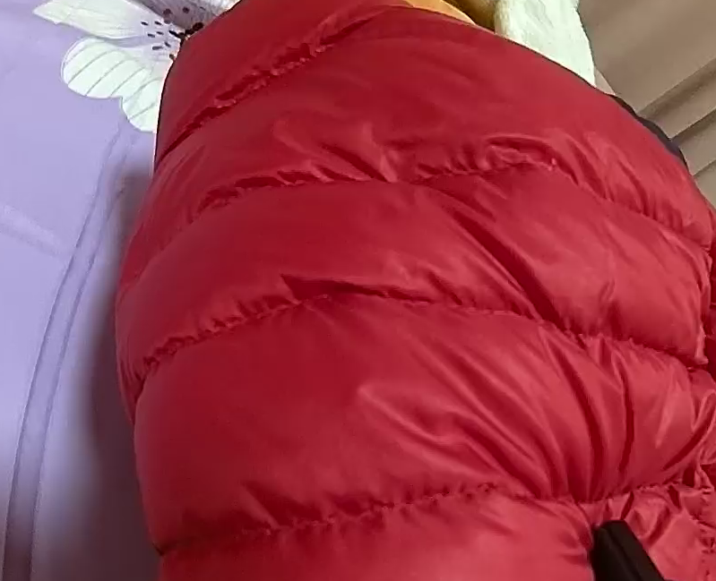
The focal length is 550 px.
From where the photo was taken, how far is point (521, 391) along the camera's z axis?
95mm

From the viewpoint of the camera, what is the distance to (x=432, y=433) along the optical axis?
88 mm

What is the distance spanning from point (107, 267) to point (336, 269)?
0.16 m

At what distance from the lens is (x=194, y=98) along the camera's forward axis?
0.549 feet

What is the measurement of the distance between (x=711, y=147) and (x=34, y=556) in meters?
1.70

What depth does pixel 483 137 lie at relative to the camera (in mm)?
120

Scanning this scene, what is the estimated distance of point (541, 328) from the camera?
0.10 metres

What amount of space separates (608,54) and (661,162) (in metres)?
1.32

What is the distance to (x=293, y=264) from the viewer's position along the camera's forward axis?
0.10 metres

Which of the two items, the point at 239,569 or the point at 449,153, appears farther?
the point at 449,153

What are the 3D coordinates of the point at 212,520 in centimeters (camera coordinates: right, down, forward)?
(-2.5, 3.7, 8.4)

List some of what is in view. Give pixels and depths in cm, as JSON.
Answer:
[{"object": "red puffer jacket", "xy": [420, 360], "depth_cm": 9.3}]

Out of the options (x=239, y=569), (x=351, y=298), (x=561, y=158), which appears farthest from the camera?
(x=561, y=158)

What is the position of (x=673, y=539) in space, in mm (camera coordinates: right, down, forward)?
(74, 56, 104)

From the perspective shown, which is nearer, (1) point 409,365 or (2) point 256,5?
(1) point 409,365

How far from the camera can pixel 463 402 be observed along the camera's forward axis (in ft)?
0.30

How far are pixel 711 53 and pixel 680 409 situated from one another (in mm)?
1525

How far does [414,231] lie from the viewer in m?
0.11
